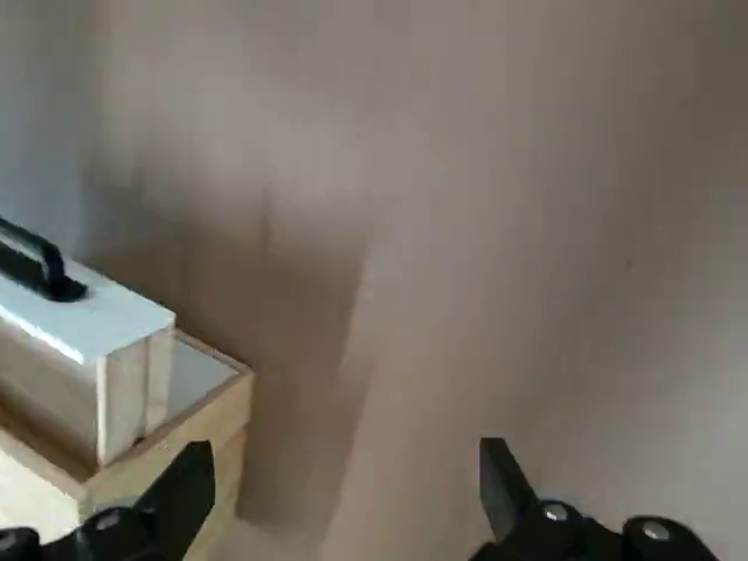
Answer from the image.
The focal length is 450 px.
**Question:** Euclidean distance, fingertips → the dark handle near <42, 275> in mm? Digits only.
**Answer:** 330

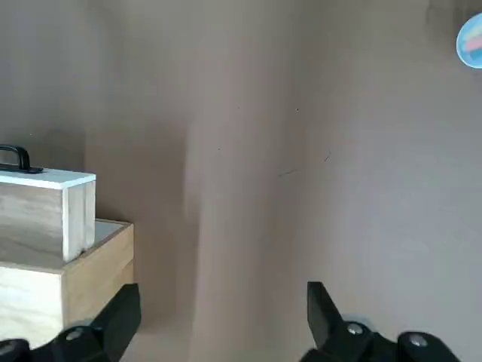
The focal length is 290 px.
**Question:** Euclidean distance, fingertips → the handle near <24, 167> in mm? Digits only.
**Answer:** 405

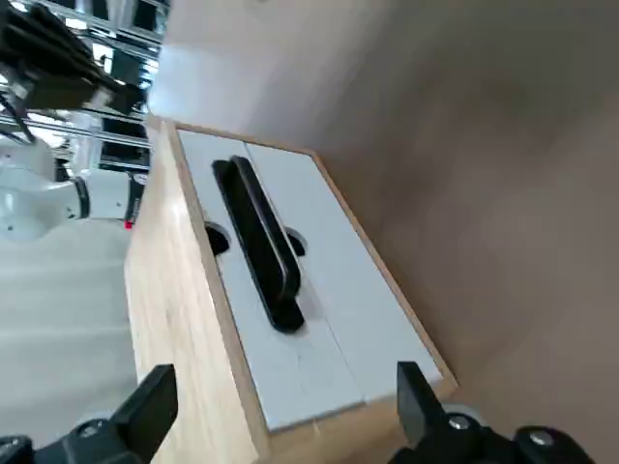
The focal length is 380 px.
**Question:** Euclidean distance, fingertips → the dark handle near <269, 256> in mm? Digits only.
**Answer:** 157

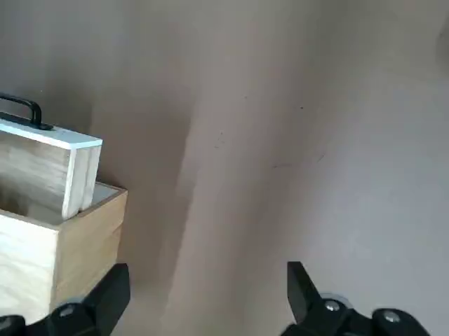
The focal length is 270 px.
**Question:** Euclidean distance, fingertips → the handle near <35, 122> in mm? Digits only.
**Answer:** 381

